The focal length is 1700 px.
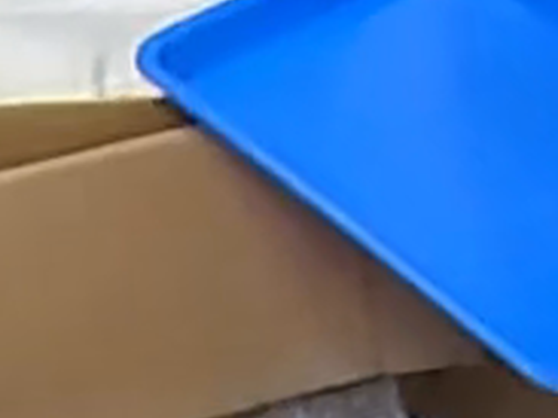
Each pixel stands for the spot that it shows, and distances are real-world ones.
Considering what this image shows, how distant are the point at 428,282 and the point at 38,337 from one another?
236 millimetres

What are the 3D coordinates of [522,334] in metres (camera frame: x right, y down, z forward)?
(0.115, 0.059, 0.794)

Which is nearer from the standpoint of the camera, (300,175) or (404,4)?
(300,175)

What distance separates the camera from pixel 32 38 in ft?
3.605

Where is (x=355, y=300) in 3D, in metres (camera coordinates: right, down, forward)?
(0.044, 0.053, 0.976)

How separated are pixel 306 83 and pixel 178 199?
3.68 inches

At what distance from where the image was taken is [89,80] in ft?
3.683

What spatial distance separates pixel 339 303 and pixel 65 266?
6.21 inches

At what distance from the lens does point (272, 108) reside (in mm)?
902

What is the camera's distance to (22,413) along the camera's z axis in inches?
37.44

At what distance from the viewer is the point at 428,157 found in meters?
0.889

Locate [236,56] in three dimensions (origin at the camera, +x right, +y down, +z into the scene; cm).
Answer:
(-2.3, -8.3, 92.8)

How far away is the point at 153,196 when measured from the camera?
3.031 feet

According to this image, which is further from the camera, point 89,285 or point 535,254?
point 89,285

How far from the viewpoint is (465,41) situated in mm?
958

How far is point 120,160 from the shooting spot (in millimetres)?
911

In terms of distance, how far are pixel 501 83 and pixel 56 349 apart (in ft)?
0.937

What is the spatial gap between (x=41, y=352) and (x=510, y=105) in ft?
0.955

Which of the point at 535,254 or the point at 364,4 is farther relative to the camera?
the point at 364,4

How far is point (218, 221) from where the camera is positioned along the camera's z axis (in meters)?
0.936
